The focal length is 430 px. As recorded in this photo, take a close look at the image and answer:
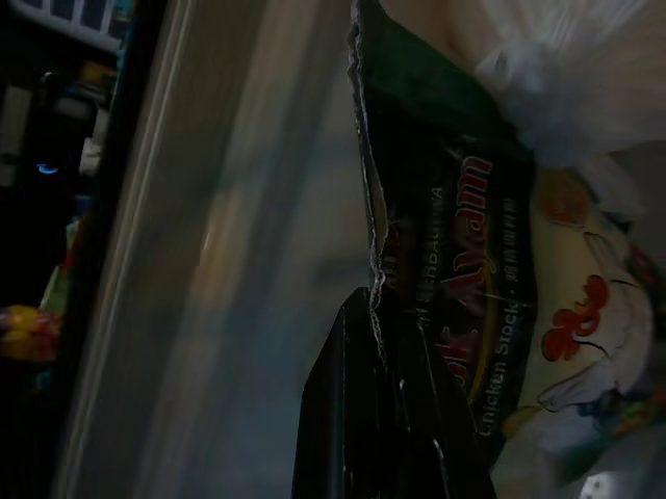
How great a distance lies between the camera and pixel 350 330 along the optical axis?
82 mm
